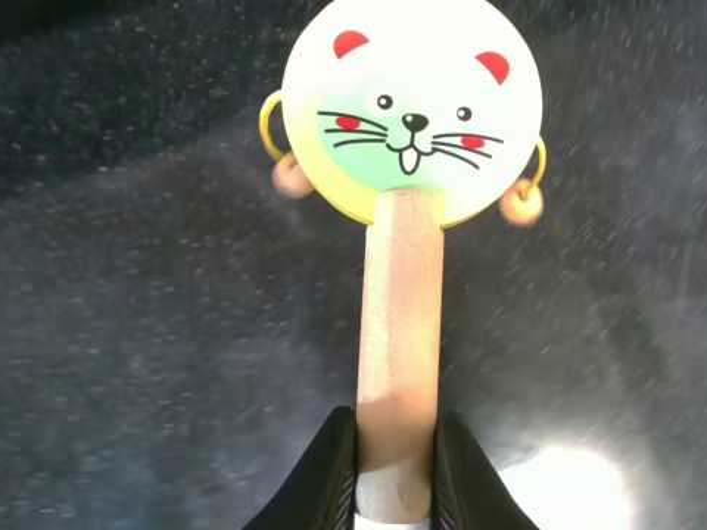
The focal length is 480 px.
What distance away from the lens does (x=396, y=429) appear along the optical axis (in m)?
0.077

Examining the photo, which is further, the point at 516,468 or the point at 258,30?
the point at 258,30

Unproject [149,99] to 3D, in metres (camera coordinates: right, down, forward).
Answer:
(-0.099, -0.081, 0.244)

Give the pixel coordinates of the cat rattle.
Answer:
(413, 125)

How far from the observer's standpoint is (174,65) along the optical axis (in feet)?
0.807

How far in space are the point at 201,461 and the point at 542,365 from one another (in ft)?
0.494

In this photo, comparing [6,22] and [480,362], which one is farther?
[6,22]

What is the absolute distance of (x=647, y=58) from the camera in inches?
8.46

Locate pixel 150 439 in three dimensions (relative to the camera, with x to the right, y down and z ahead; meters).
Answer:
(-0.087, 0.075, 0.215)

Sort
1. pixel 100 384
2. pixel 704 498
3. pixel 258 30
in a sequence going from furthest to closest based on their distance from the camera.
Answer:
pixel 258 30 > pixel 100 384 > pixel 704 498

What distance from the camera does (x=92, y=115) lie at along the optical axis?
24.7cm

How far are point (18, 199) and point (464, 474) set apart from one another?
0.253 meters

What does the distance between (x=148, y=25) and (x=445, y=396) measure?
0.761ft

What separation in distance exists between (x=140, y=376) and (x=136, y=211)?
0.249 ft

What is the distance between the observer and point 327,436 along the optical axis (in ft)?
0.275

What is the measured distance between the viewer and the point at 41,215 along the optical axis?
24.0 centimetres

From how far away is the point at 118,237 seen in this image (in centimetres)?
23.3

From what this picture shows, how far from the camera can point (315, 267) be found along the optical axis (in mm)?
218
